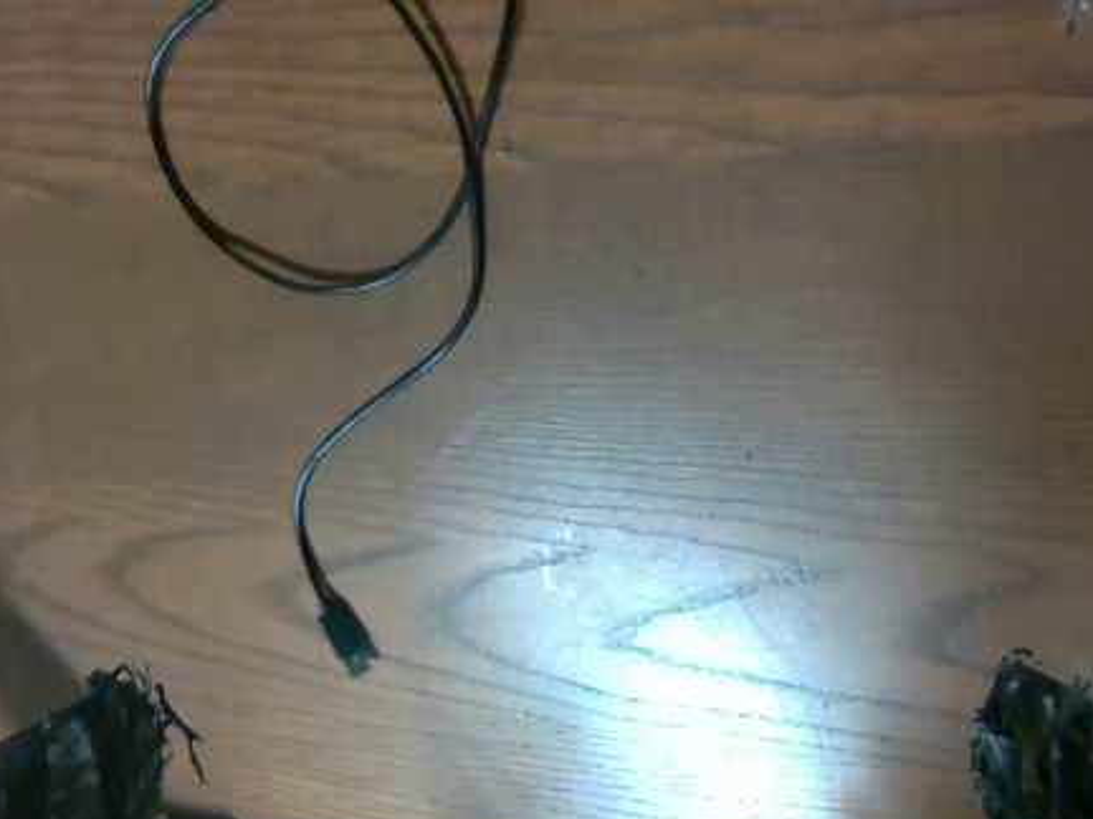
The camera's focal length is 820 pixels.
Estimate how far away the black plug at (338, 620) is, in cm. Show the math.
True span: about 4.7 cm
Opposite edges: (322, 595), (368, 668)
Apparent span = sqrt((368 - 322)^2 + (668 - 595)^2) = 86 px
Distance = focal length * true span / apparent span = 820 * 4.7 / 86 = 44.8 cm
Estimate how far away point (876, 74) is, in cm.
32.1
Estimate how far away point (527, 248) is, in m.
0.374
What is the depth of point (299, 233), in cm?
40.2
